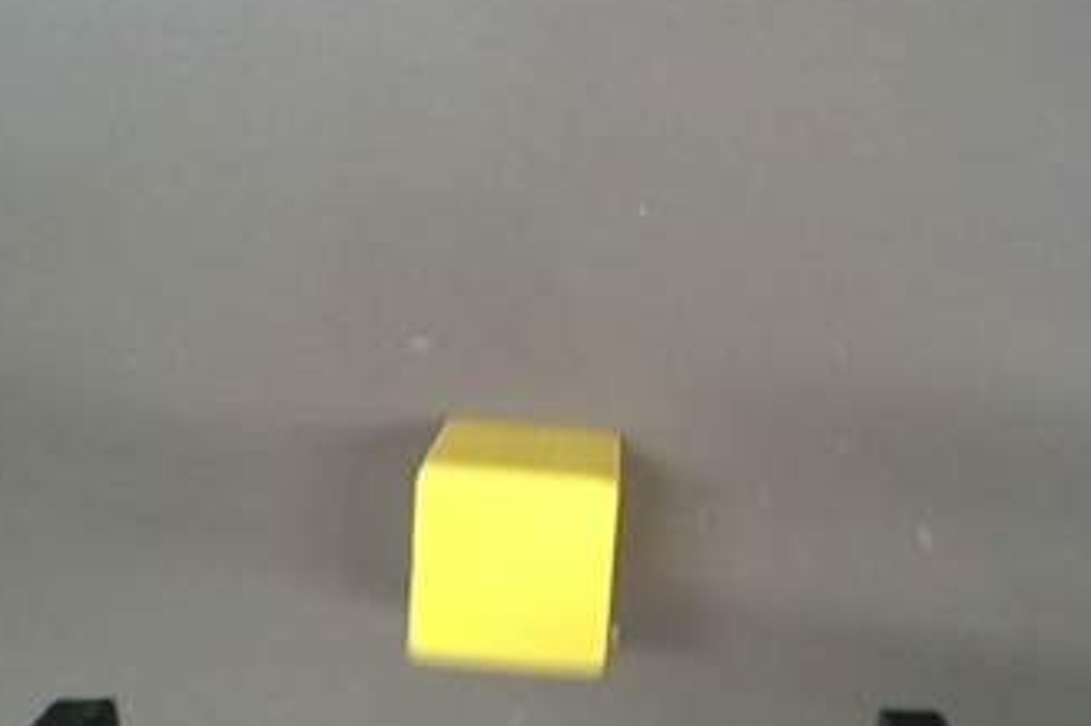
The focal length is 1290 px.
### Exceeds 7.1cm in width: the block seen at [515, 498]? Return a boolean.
False

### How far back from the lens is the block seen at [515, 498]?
Roughly 31cm from the viewpoint.

